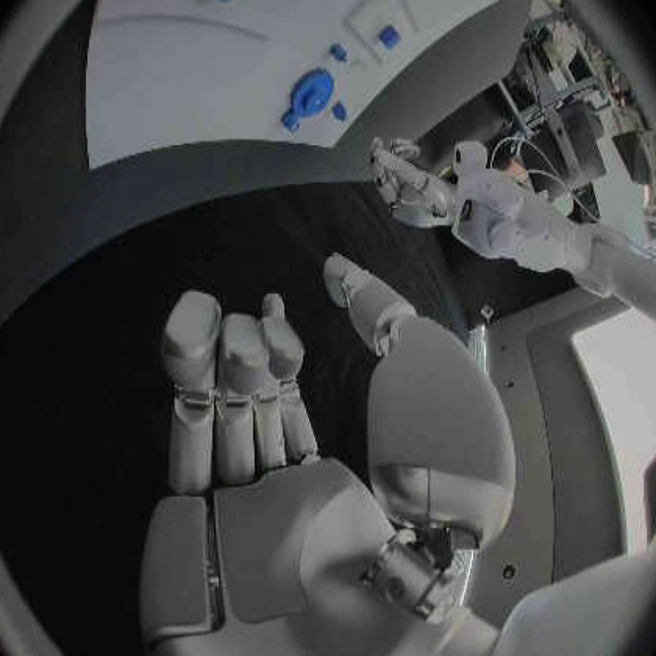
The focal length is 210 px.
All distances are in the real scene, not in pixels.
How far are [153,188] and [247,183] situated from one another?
0.170 metres

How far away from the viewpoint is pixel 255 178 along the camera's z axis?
1.041 feet

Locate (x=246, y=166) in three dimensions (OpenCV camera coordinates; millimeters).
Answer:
(-121, -197, 271)

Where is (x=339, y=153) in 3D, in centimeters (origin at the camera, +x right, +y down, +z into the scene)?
(2.9, -32.3, 42.9)

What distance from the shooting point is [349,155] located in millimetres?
462

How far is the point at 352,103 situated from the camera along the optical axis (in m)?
0.275

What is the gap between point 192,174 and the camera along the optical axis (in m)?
0.206

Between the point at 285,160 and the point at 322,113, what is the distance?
9.6 centimetres

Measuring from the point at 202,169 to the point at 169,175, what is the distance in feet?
0.150

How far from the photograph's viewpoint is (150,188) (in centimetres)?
16.8

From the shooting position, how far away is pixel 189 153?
0.577 ft

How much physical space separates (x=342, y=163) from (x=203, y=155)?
0.386 metres

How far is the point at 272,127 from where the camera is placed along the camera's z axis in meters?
0.229

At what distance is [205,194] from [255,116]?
122 millimetres

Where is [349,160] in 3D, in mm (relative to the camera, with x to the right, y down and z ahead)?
(57, -353, 490)

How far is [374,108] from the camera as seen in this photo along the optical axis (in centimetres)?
32.1

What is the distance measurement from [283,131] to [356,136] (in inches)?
8.91

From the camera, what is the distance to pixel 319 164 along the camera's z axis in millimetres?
422
